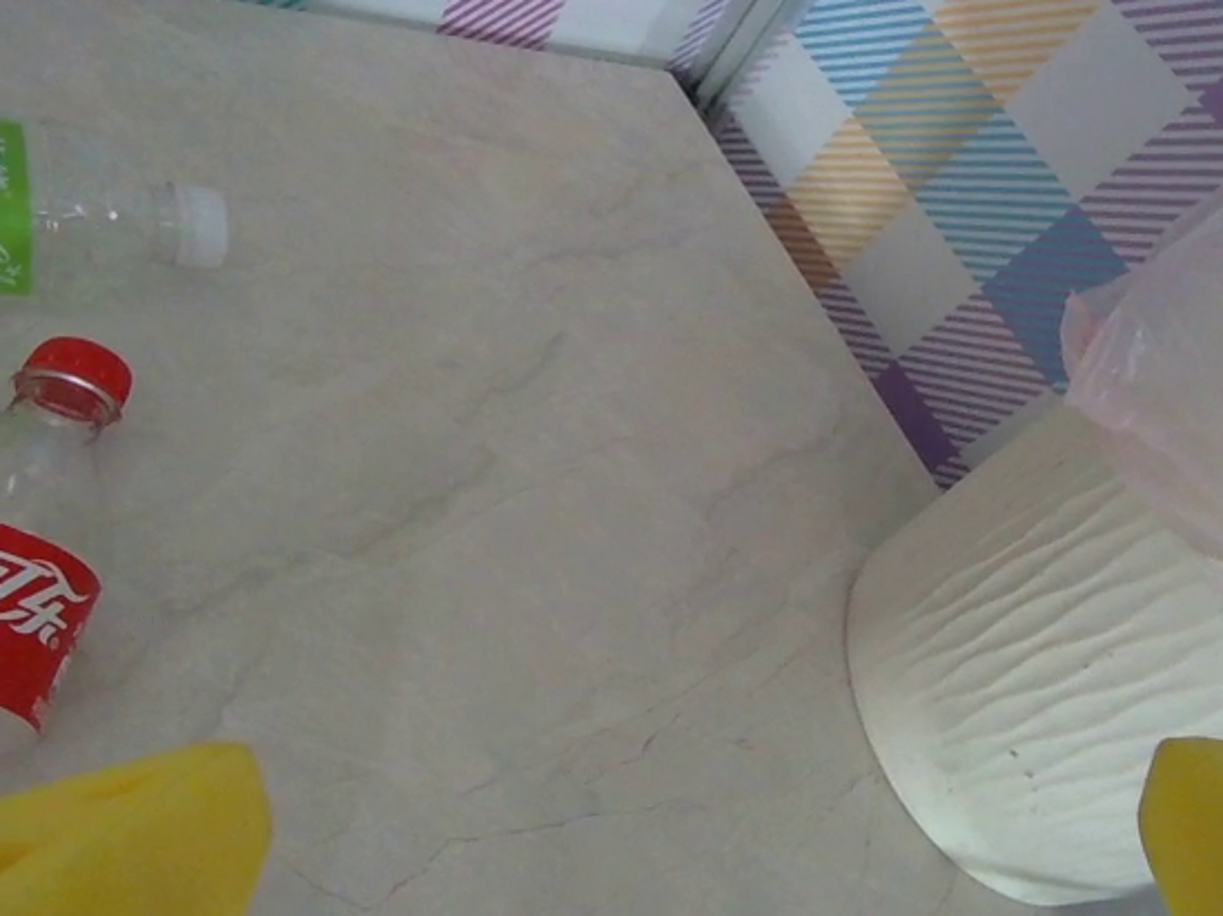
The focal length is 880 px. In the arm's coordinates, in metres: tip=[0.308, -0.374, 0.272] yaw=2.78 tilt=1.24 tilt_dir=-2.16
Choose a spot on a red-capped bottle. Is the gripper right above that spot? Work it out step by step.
Red-capped bottle: at (41, 567)
Spot straight below the gripper: below the picture
Error right in the picture ≈ -0.095 m
Error up in the picture ≈ 0.100 m
Picture right, in the arm's axes = (cos(yaw), sin(yaw)) = (cos(2.78), sin(2.78)) = (-0.935, 0.354)
Picture up, in the arm's axes = (-sin(yaw), cos(yaw)) = (-0.354, -0.935)
Move = error right * picture right + error up * picture up = -0.095 * (-0.935, 0.354) + 0.100 * (-0.354, -0.935) = (0.053, -0.127) m
Target = tip + move = (0.308, -0.374) + (0.053, -0.127) = (0.361, -0.501) m
Distance to move = sqrt(0.053^2 + (-0.127)^2) = 0.138 m
Lined up (within 0.02 m)? 0.138 >= 0.02, so no
